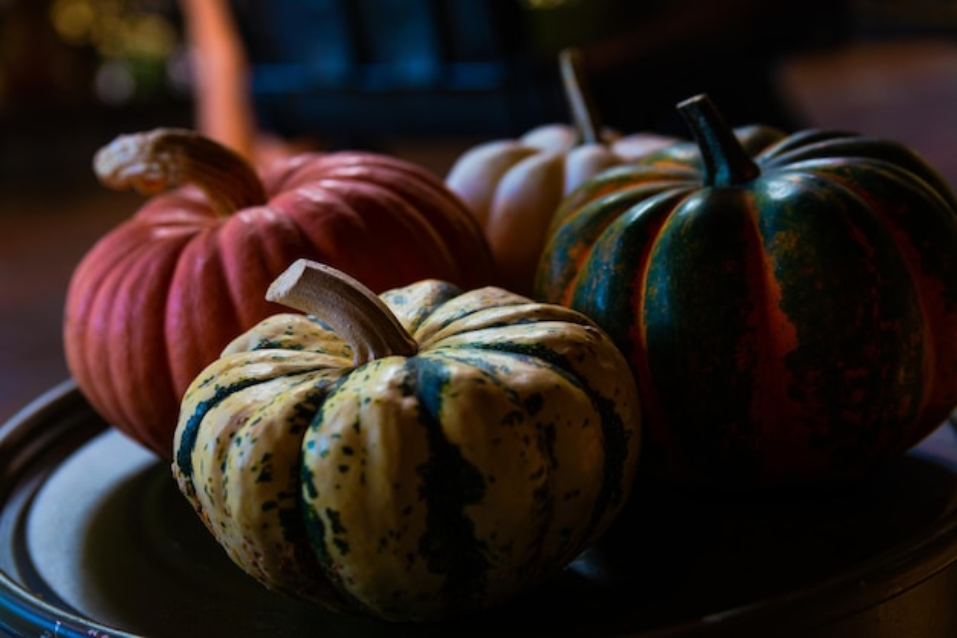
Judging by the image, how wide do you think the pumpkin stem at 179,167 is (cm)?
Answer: 1.7 centimeters
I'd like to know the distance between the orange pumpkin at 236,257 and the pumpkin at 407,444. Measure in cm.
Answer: 14.4 centimeters
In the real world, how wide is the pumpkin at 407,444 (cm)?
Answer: 10.9 centimeters
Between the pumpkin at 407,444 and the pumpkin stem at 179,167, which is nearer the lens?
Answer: the pumpkin
